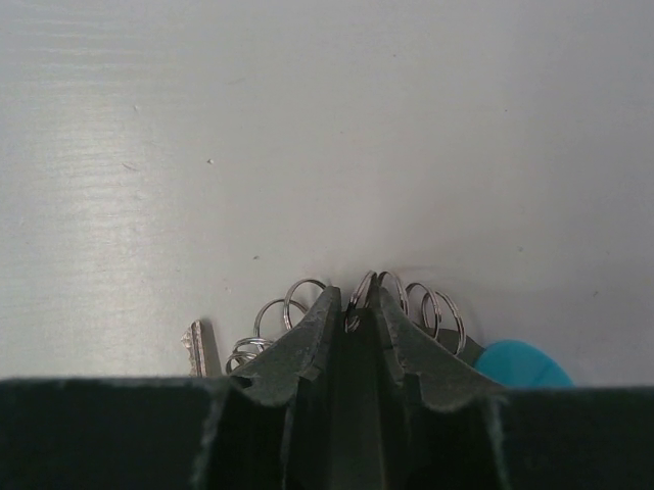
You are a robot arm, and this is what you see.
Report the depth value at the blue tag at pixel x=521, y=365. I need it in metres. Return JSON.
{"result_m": 0.145}
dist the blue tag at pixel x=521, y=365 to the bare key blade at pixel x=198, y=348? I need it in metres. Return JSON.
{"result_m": 0.111}
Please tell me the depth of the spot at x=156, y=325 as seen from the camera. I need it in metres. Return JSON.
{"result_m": 0.154}
